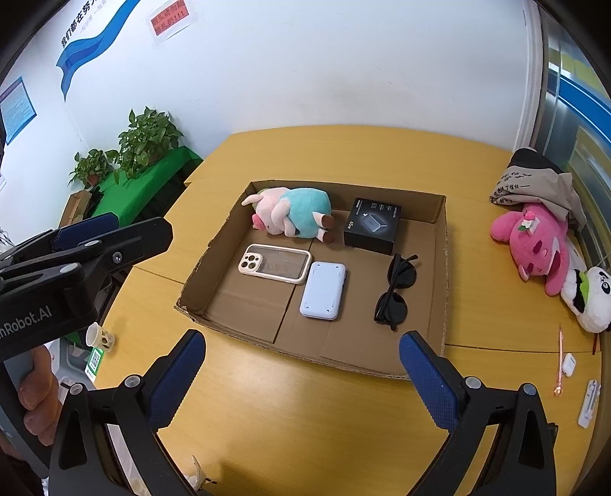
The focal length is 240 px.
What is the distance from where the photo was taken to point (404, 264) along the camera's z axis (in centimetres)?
43.1

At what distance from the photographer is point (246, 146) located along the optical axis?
911 millimetres

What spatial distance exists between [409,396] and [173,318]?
52.3 centimetres

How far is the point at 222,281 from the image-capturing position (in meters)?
0.509

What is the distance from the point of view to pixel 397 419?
0.959 ft

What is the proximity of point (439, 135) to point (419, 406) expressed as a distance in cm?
91.7

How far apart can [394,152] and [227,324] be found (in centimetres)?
71.2

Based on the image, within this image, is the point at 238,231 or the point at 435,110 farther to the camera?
the point at 435,110

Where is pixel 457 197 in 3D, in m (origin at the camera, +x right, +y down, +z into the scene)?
(0.421, -0.178, 0.518)

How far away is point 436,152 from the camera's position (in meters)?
0.647

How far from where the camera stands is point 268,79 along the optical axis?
0.754 meters

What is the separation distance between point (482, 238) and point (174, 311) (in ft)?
2.495

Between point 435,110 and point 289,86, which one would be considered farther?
point 289,86

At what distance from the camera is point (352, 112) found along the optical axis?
80.1 cm

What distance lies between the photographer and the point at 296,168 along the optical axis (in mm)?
720

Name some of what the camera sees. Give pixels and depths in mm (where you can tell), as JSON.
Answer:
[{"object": "bright pink plush", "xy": [535, 244]}, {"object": "black sunglasses", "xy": [396, 310], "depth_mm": 391}, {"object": "grey cloth bag", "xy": [535, 183]}]

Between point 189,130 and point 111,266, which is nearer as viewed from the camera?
point 111,266

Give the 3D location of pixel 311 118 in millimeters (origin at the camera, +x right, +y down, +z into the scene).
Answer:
(40, -625, 879)
